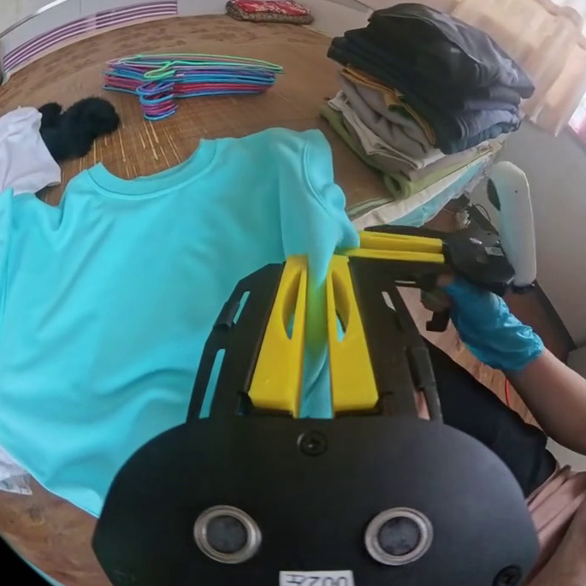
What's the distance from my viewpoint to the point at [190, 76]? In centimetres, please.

42.8 centimetres

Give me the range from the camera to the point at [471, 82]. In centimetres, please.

21.2 centimetres

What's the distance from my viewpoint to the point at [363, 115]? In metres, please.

0.464 metres

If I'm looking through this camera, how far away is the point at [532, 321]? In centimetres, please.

134.1 centimetres

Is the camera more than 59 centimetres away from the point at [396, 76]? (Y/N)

N

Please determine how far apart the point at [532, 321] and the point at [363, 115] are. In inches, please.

82.5 inches

